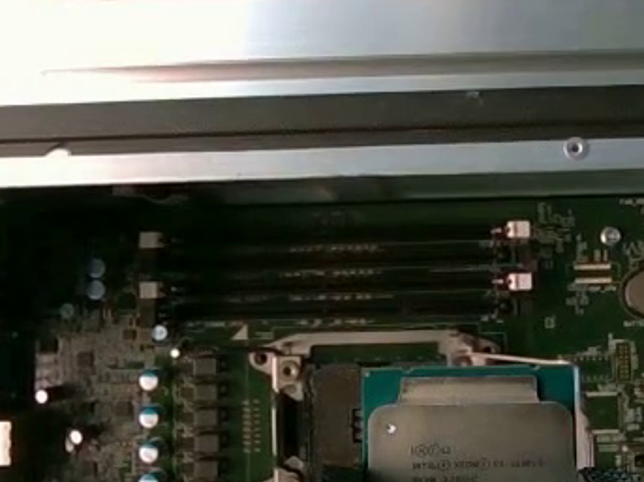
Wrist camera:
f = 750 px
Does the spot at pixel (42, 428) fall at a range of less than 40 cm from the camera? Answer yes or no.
Yes
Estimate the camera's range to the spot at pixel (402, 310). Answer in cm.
30.6 cm
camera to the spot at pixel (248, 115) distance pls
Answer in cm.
16.9 cm
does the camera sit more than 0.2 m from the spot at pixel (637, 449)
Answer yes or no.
Yes
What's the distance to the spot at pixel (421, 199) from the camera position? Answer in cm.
30.9 cm
